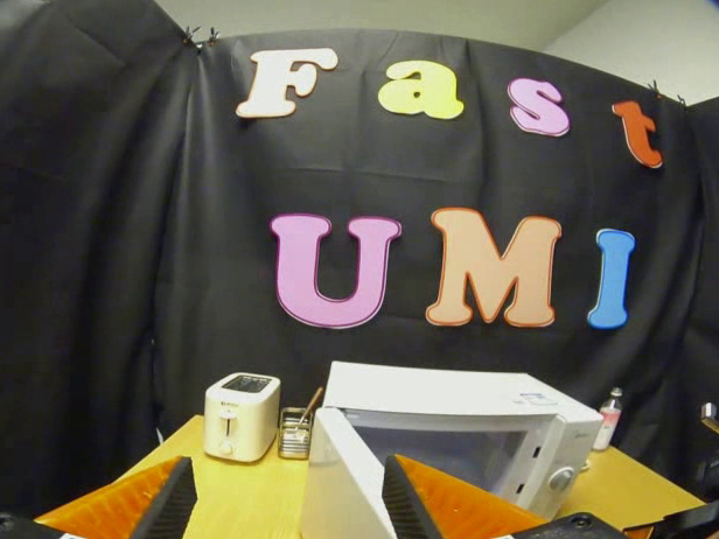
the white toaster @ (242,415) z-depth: 58.0 cm
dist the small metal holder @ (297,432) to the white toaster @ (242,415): 15.4 cm
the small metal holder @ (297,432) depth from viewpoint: 68.1 cm
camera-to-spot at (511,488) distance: 44.8 cm
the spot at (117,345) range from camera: 68.6 cm
